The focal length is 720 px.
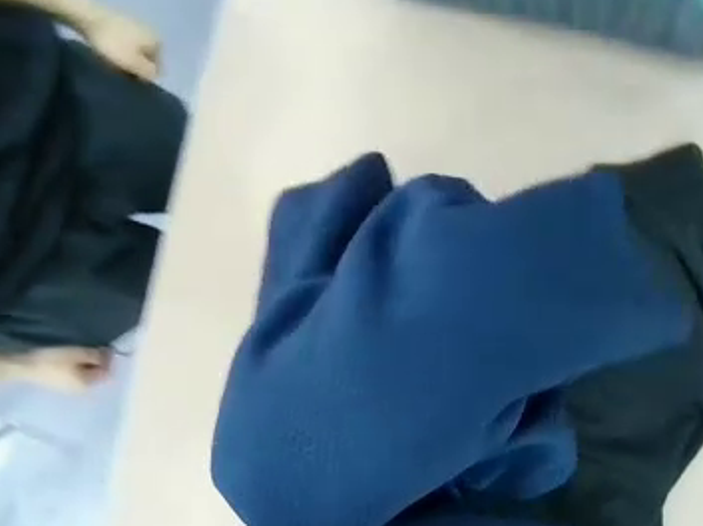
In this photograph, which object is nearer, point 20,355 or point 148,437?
point 148,437

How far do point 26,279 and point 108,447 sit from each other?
1.041 metres

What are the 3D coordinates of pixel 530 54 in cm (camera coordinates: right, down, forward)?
(13.2, -15.2, 50.4)

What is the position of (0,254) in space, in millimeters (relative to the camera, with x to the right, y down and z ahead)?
(-313, -11, 595)

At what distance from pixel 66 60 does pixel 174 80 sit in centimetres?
100.8

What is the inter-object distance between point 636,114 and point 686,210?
8.0 centimetres

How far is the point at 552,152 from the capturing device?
497mm

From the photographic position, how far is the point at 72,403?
159.8 centimetres

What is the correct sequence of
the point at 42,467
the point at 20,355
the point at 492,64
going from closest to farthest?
the point at 492,64
the point at 20,355
the point at 42,467

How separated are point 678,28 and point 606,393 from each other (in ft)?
0.791

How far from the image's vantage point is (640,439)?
0.439 metres

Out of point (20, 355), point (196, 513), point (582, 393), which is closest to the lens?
point (582, 393)

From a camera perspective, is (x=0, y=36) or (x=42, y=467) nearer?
(x=0, y=36)

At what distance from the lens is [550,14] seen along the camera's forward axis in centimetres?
47.5

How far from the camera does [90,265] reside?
703mm

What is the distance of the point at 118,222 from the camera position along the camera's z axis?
0.722 m

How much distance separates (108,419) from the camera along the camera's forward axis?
1.564 metres

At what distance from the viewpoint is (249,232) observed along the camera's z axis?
0.556m

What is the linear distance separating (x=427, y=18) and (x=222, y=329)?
288 mm

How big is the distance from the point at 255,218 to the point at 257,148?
5.5 cm

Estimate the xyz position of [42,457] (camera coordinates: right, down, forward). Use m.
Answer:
(-0.753, 0.473, 1.614)

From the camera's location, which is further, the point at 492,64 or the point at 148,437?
the point at 148,437

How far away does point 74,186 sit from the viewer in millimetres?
653
